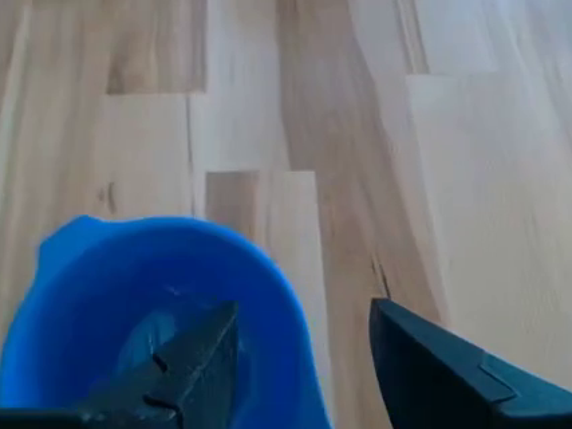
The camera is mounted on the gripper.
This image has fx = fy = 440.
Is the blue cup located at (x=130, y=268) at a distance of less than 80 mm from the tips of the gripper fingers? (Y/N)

Y

